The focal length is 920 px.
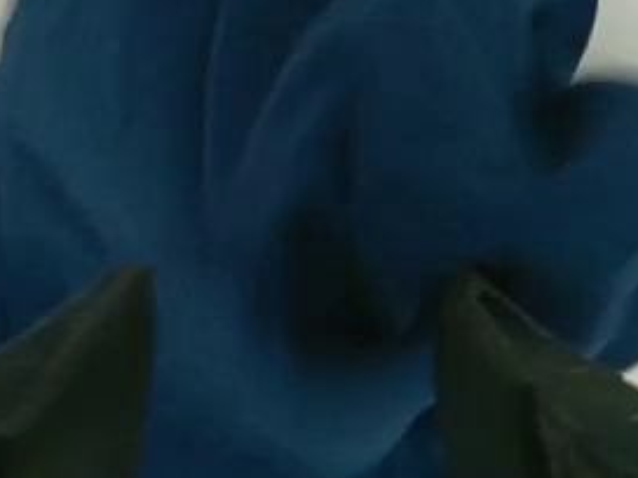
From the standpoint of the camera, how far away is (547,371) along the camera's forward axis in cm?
9.9

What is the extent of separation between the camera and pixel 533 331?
0.373 ft

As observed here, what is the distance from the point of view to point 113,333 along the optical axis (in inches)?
4.53

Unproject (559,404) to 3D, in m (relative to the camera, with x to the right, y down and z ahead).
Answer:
(0.023, 0.016, 0.090)

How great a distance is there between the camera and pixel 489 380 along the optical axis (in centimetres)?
10.3

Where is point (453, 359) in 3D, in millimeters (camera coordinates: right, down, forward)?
(18, 16, 126)

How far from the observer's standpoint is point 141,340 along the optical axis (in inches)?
5.35

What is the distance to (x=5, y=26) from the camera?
368mm

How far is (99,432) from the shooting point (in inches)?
4.27

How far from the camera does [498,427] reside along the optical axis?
0.10 m

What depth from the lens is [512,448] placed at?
0.09 m

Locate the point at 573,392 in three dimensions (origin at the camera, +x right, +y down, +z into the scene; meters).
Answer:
(0.025, 0.015, 0.094)
